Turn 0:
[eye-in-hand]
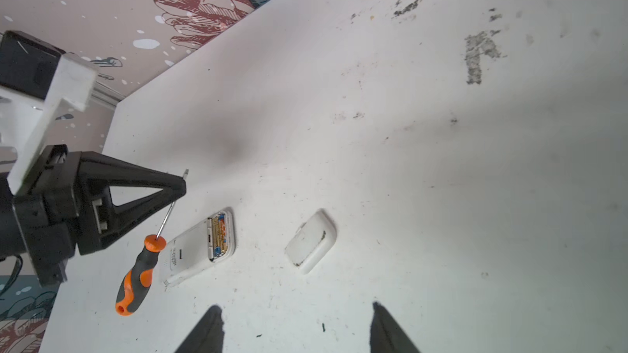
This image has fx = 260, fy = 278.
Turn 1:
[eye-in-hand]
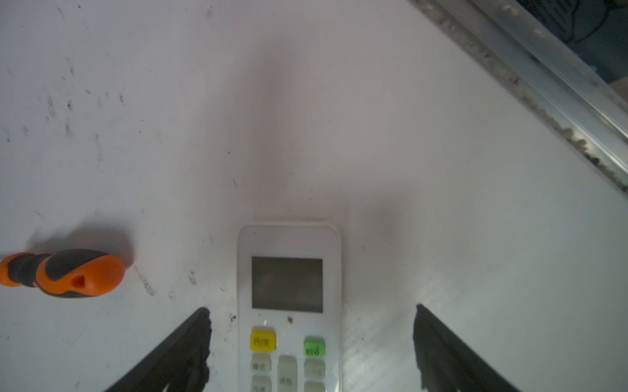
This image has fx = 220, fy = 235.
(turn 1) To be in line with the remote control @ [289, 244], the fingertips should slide 0.010 m to the left.
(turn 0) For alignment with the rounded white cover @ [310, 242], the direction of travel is right.
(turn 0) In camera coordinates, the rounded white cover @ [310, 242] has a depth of 0.241 m.
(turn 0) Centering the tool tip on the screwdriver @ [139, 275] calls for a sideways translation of 0.148 m to the left.
